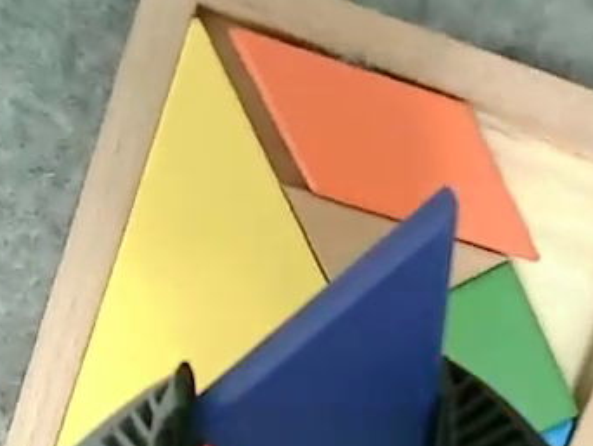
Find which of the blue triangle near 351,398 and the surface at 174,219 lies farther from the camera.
surface at 174,219
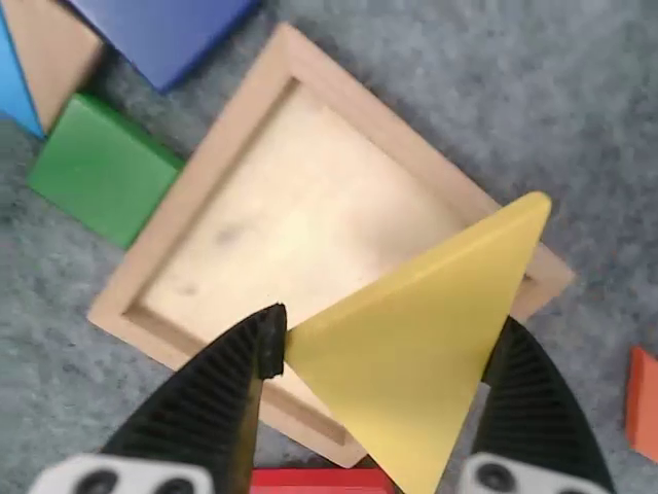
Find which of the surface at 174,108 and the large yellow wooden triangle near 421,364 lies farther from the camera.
surface at 174,108
